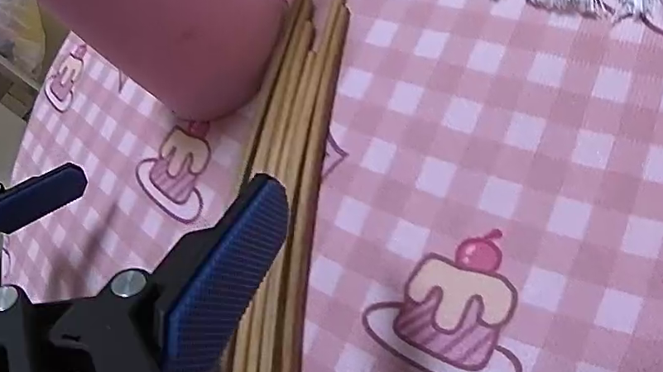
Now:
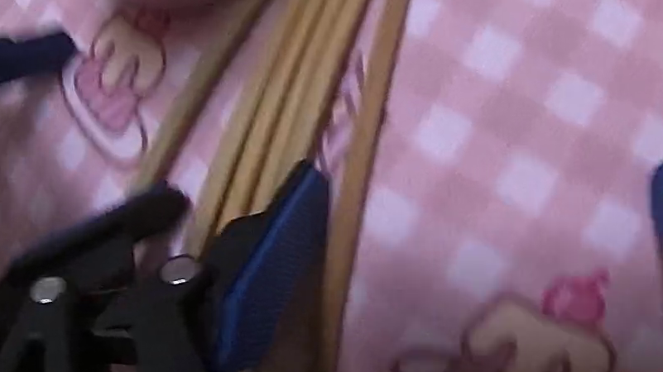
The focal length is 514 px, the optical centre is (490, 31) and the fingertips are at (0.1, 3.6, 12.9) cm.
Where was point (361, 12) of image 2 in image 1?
[317, 90]
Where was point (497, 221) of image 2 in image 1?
[418, 205]
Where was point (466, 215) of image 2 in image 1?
[398, 205]
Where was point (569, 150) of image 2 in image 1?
[462, 150]
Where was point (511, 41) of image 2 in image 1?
[417, 87]
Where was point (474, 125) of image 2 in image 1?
[398, 146]
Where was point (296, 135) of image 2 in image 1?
[288, 175]
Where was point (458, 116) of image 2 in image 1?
[388, 142]
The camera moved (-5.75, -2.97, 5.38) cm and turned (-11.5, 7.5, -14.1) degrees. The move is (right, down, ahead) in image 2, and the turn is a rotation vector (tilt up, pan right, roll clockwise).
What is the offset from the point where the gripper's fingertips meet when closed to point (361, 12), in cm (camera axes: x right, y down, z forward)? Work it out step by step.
In image 1: (317, 90)
Lens distortion: too large to triangulate
Depth by eye ≈ 13.6 cm
Right of the camera = (x − centre x) × depth / focal length = (361 − 490) × 13.6 / 514 = -3.4 cm
Down from the camera = (y − centre y) × depth / focal length = (12 − 31) × 13.6 / 514 = -0.5 cm
From the fingertips = (right, down, depth) − fingertips = (-3.4, -0.5, 13.6) − (0.1, 3.6, 12.9) = (-3.5, -4.1, 0.7) cm
Is that point where the fingertips would close? no
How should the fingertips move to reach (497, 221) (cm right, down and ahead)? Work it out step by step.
In image 1: (418, 205)
Lens distortion: small
Corrected for the turn = (418, 205) rotated by (11.5, -7.5, 14.1) degrees = (325, 70)
Parallax in x = 325 − 497 = -172 px
Pixels from centre = 325 − 490 = -165 px
Depth = (focal length × move right − pixels from centre × move ahead) / parallax = (514 × (-5.75) − (-165) × 5.38) / (-172) = (-2955.5 − (-887.7)) / (-172) = -2067.8 / (-172) = 12.0 cm
Right of the camera ≈ 0.2 cm
Down from the camera ≈ 4.7 cm
From the fingertips = (right, down, depth) − fingertips = (0.2, 4.7, 12.0) − (0.1, 3.6, 12.9) = (0.1, 1.1, -0.9) cm
Is that point where the fingertips would close? yes
